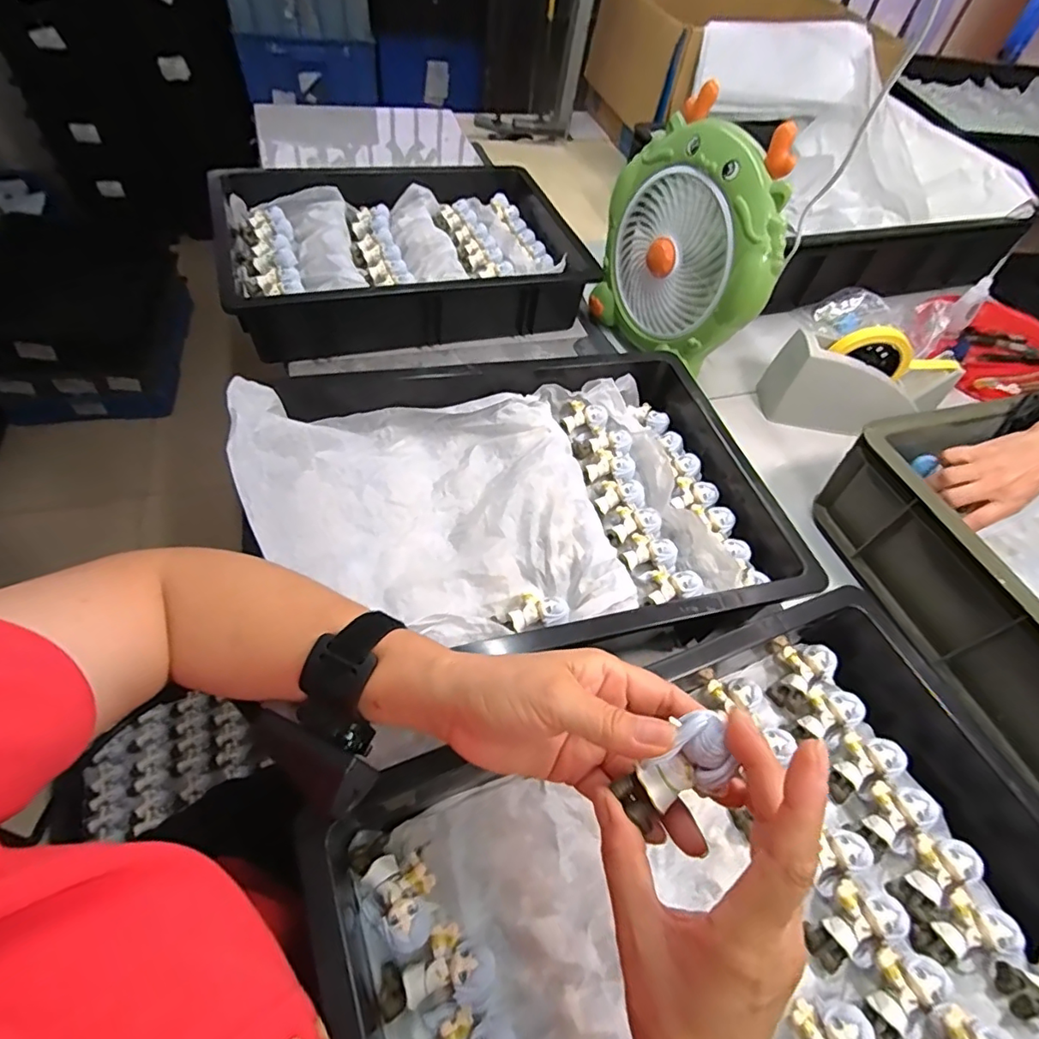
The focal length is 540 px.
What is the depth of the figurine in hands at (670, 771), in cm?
24.9
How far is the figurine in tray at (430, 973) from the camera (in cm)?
30.1
